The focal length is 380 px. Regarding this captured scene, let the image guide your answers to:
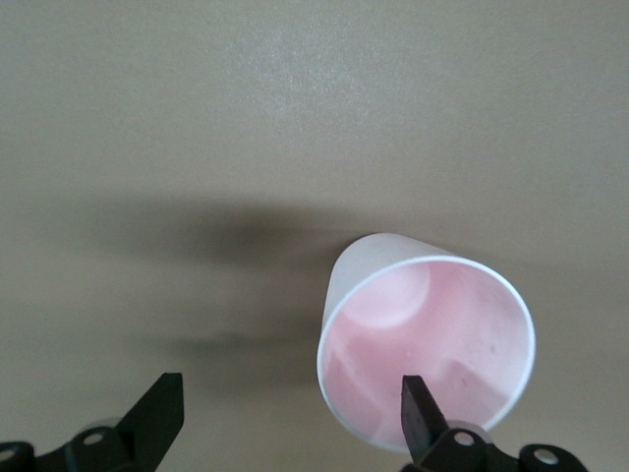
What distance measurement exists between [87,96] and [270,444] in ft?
0.717

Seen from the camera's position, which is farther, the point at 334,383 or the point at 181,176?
the point at 181,176

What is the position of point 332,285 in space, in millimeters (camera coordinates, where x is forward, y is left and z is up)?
(174, -7, -21)

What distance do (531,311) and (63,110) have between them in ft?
0.895

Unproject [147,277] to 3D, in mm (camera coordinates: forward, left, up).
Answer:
(205, 92, -20)

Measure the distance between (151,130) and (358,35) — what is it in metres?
0.111

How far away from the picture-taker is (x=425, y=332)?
19.8cm

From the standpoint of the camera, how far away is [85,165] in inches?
7.50

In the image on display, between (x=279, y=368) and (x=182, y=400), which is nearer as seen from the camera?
(x=182, y=400)

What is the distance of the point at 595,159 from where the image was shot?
20.3 cm

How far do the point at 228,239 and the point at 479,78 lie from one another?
0.500ft

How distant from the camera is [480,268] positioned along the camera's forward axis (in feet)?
0.485

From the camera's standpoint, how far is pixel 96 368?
0.216 meters

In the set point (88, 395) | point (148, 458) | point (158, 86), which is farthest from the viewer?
point (88, 395)

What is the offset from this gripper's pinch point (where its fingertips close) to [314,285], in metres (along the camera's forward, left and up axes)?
(0.047, -0.009, 0.037)

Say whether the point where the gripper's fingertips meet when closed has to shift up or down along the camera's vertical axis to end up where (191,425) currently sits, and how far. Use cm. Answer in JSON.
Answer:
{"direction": "down", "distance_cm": 4.9}

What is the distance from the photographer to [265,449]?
0.769 ft

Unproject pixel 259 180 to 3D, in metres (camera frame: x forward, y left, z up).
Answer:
(0.196, 0.030, 0.031)

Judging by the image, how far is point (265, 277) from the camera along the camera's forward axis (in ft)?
0.684

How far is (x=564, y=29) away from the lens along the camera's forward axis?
18.6cm

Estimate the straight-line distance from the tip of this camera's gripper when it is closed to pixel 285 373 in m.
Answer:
0.061

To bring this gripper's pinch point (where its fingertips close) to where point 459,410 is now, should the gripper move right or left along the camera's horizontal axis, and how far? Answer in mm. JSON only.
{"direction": "right", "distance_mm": 66}

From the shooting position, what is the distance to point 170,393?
0.457 ft

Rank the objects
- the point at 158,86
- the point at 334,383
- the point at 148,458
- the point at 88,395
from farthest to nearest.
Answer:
the point at 88,395, the point at 158,86, the point at 334,383, the point at 148,458

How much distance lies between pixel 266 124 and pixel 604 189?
18.6cm

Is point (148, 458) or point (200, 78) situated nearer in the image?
point (148, 458)

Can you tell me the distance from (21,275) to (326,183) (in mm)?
170
